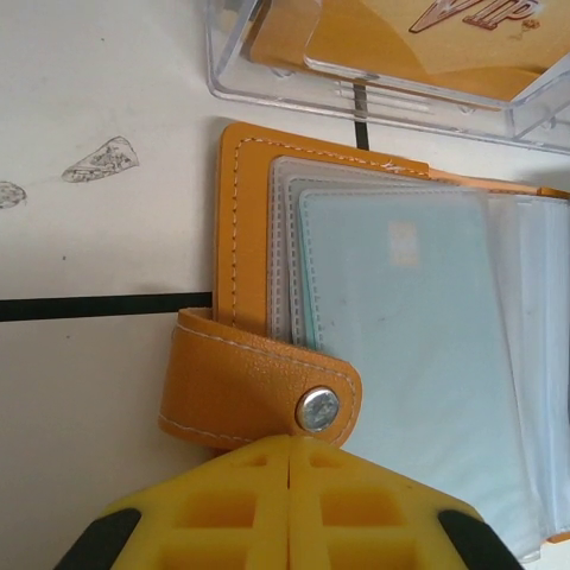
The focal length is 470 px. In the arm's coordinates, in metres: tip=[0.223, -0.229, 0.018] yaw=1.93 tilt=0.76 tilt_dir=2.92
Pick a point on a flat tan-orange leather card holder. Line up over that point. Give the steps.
Flat tan-orange leather card holder: at (249, 251)
Going straight down, the gripper lands at: (267, 450)
Offset right in the picture: about -0.008 m
Offset up in the picture: about 0.042 m
Picture right, in the arm's axes = (cos(yaw), sin(yaw)) = (cos(1.93), sin(1.93)) = (-0.352, 0.936)
Picture up, in the arm's axes = (-sin(yaw), cos(yaw)) = (-0.936, -0.352)
Move = offset right * picture right + offset up * picture up = -0.008 * (-0.352, 0.936) + 0.042 * (-0.936, -0.352) = (-0.036, -0.022) m
Target = tip + move = (0.223, -0.229) + (-0.036, -0.022) = (0.187, -0.251) m
Distance to move = sqrt((-0.036)^2 + (-0.022)^2) = 0.042 m
Lined up already (within 0.02 m)? 0.042 >= 0.02, so no
